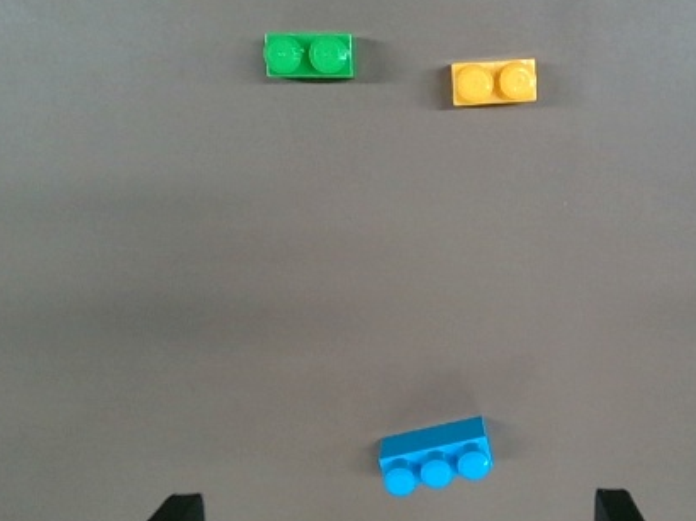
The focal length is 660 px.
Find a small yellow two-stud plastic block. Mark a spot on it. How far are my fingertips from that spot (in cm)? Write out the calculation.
Where the fingertips would meet: pixel (403, 503), depth ≈ 16.4 cm
Small yellow two-stud plastic block: pixel (479, 82), depth ≈ 48.1 cm
Ahead = object depth - fingertip depth = 48.1 - 16.4 = 31.7 cm
Right of the fingertips ≈ 3.6 cm
Down from the fingertips ≈ -18.9 cm
Total distance = sqrt(ahead^2 + right^2 + down^2) = sqrt(31.7^2 + 3.6^2 + (-18.9)^2) = 37.1 cm
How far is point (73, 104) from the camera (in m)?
0.516
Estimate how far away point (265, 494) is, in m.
0.608
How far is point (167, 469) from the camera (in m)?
0.597
